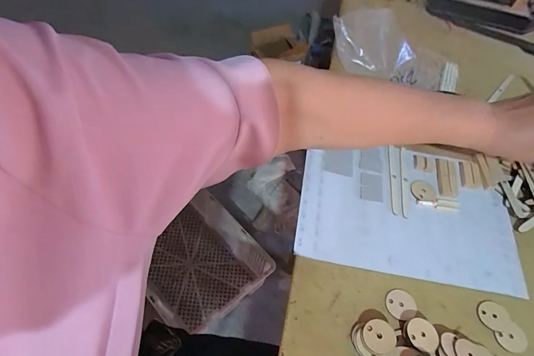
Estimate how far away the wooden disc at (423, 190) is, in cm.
44.6
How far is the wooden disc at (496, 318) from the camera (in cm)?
36.3
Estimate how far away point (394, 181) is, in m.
0.451
